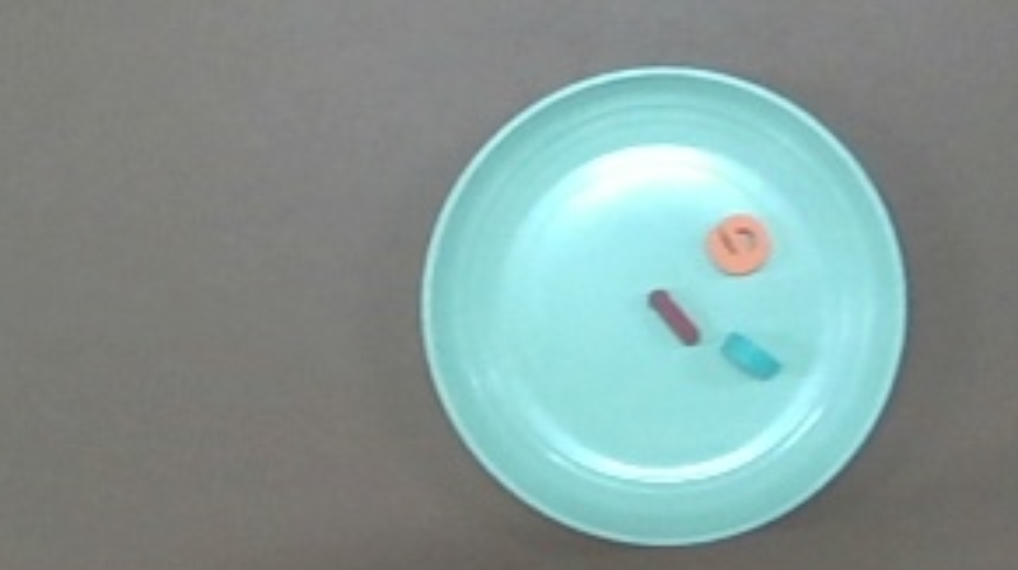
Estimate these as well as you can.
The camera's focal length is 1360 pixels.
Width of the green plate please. 0.196 metres.
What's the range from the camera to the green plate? 0.580 metres.
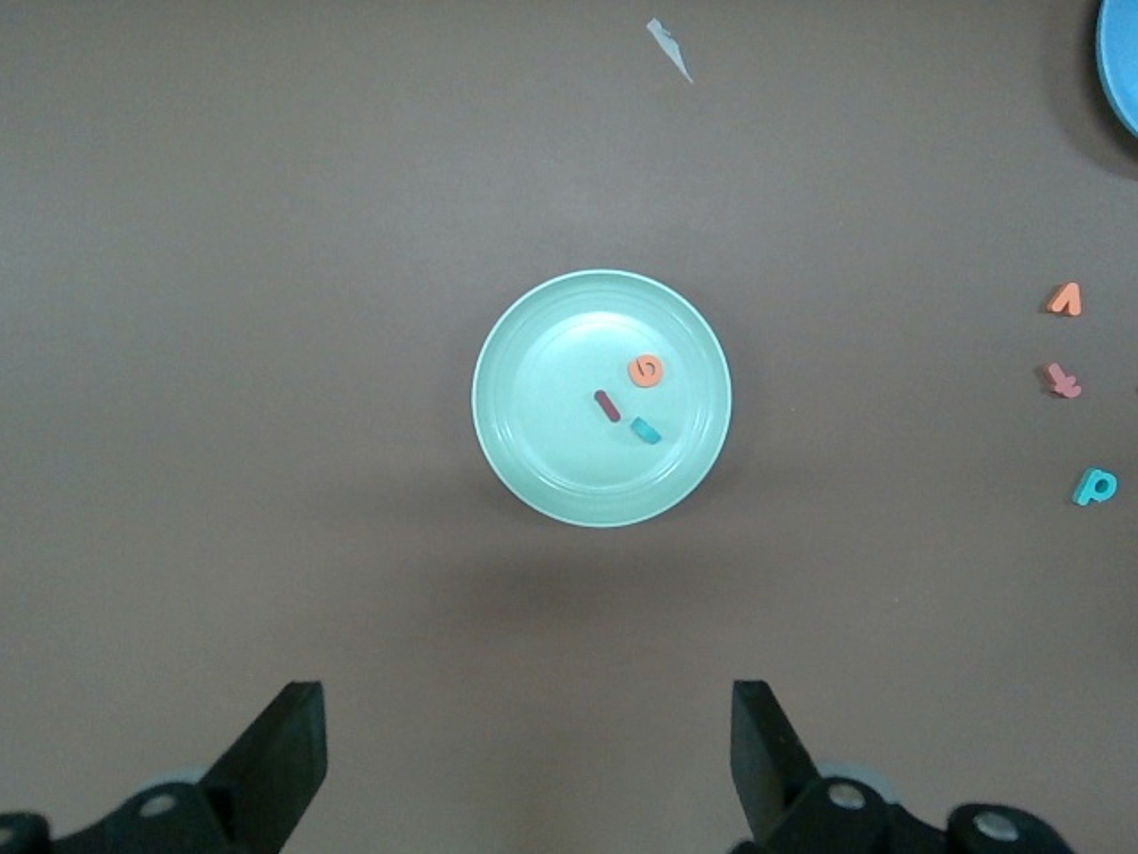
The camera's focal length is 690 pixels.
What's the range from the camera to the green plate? 0.539 metres.
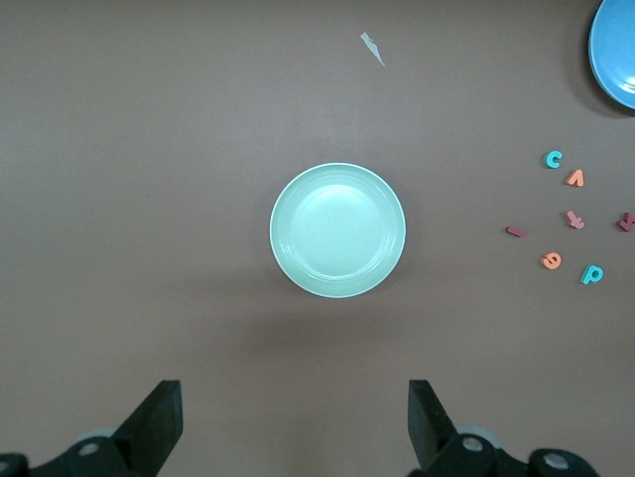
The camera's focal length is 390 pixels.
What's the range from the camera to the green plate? 0.578 metres.
